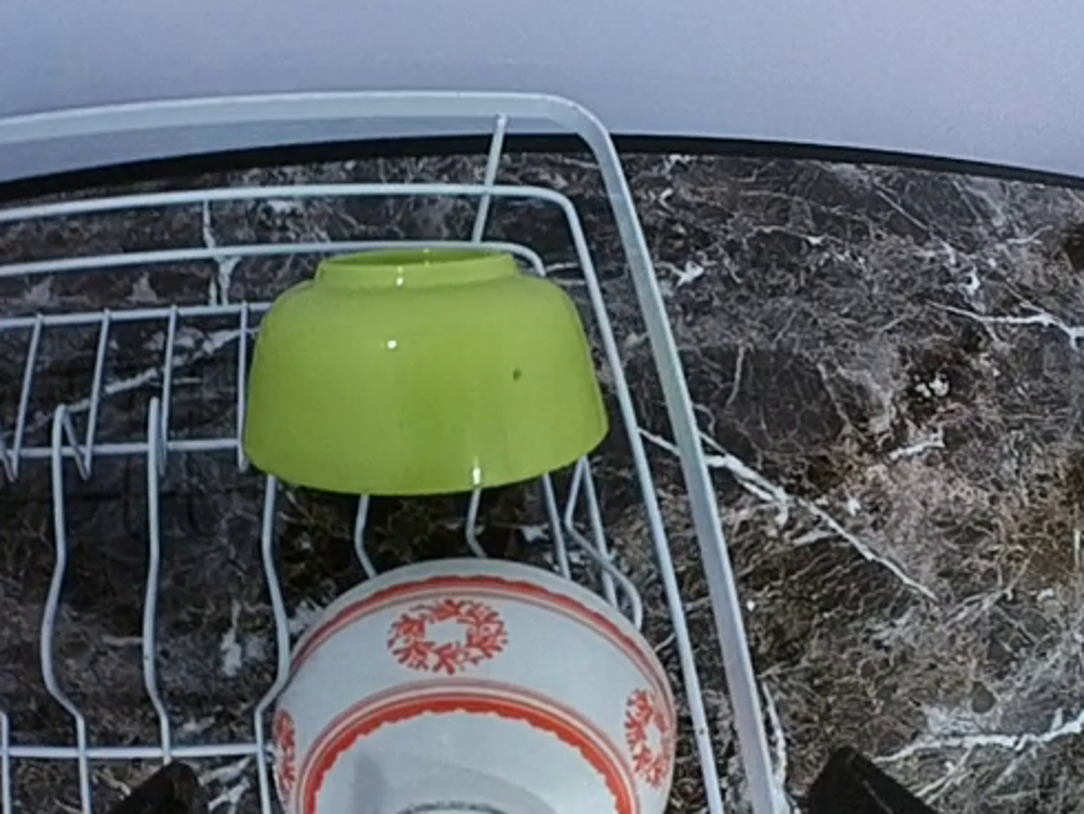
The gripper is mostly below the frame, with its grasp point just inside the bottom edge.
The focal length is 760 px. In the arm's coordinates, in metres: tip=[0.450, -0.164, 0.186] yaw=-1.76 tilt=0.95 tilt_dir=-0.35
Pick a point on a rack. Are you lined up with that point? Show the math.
Rack: pixel (63, 403)
Where the gripper would land if lowered vertically: (450, 804)
Error right in the picture ~ -0.151 m
Error up in the picture ~ 0.145 m
Picture right, in the arm's axes = (cos(yaw), sin(yaw)) = (cos(-1.76), sin(-1.76)) = (-0.188, -0.982)
Picture up, in the arm's axes = (-sin(yaw), cos(yaw)) = (0.982, -0.188)
Move = error right * picture right + error up * picture up = -0.151 * (-0.188, -0.982) + 0.145 * (0.982, -0.188) = (0.171, 0.121) m
Target = tip + move = (0.450, -0.164) + (0.171, 0.121) = (0.621, -0.043) m
Distance to move = sqrt(0.171**2 + 0.121**2) = 0.209 m
Lined up (within 0.02 m)? 0.209 >= 0.02, so no
